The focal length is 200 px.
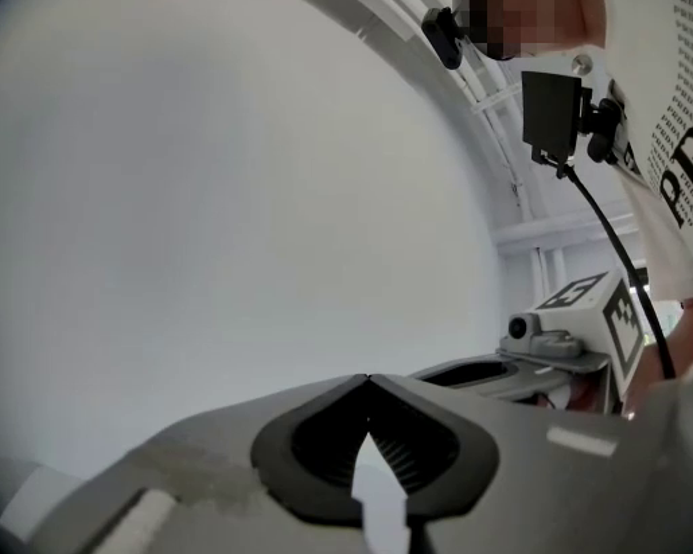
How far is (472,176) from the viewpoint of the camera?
1328 millimetres

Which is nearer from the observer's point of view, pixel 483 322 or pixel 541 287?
pixel 483 322

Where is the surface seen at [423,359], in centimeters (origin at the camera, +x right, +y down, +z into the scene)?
(28.4, 31.5, 70.6)

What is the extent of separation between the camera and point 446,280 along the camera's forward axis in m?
0.858

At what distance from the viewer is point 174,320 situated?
0.309 metres

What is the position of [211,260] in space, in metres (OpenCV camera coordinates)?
(-0.261, -0.030, 0.359)

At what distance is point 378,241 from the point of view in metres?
0.625

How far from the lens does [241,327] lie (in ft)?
1.251

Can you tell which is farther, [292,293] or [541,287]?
[541,287]

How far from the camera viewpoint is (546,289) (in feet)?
4.240

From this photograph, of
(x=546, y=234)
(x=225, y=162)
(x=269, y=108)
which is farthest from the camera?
(x=546, y=234)

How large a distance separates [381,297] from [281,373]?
0.345m

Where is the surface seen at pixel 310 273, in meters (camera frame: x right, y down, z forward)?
(-0.086, -0.008, 0.480)

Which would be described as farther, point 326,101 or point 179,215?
point 326,101

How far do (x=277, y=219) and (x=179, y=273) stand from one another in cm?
23.1

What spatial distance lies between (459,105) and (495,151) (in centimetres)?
63.9

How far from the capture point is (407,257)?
2.298ft

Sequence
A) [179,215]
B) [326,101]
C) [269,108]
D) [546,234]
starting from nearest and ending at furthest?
[179,215], [269,108], [326,101], [546,234]

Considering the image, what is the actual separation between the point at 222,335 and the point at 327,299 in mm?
247

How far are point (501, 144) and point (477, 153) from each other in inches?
15.22

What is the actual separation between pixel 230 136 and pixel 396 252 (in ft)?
1.896

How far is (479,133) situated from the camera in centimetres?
159.6

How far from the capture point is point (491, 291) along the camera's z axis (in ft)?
4.131
